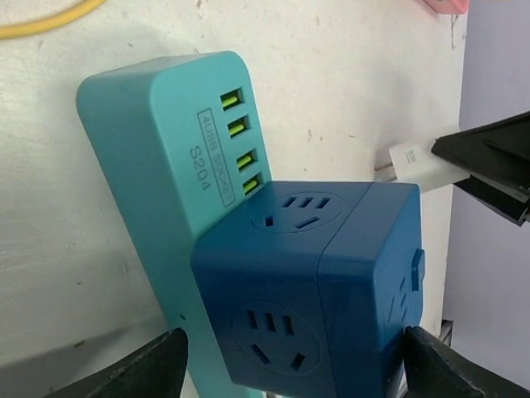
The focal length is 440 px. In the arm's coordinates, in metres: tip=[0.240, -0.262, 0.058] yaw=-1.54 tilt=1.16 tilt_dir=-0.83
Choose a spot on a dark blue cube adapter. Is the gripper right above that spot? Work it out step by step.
Dark blue cube adapter: at (310, 273)
Going straight down, the gripper lands at: (173, 308)
Offset right in the picture ≈ -0.021 m (measured parallel to the ground, though from here the point appears right of the landing spot)
Offset up in the picture ≈ 0.028 m
Picture right, in the arm's axes = (cos(yaw), sin(yaw)) = (cos(-1.54), sin(-1.54)) = (0.031, -1.000)
Picture up, in the arm's axes = (-sin(yaw), cos(yaw)) = (1.000, 0.031)
Move = offset right × picture right + offset up × picture up = -0.021 × (0.031, -1.000) + 0.028 × (1.000, 0.031) = (0.027, 0.022) m
New position = tip + move = (0.240, -0.262) + (0.027, 0.022) = (0.267, -0.240) m
Length of the move = √(0.027² + 0.022²) = 0.035 m
Lined up (within 0.02 m)? 0.035 ≥ 0.02, so no
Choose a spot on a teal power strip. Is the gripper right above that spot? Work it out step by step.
Teal power strip: at (172, 123)
Going straight down, the gripper lands at: (173, 308)
Offset right in the picture ≈ -0.026 m
Offset up in the picture ≈ 0.068 m
Picture right, in the arm's axes = (cos(yaw), sin(yaw)) = (cos(-1.54), sin(-1.54)) = (0.031, -1.000)
Picture up, in the arm's axes = (-sin(yaw), cos(yaw)) = (1.000, 0.031)
Move = offset right × picture right + offset up × picture up = -0.026 × (0.031, -1.000) + 0.068 × (1.000, 0.031) = (0.067, 0.028) m
New position = tip + move = (0.240, -0.262) + (0.067, 0.028) = (0.307, -0.234) m
Length of the move = √(0.067² + 0.028²) = 0.073 m
Lined up (within 0.02 m)? 0.073 ≥ 0.02, so no
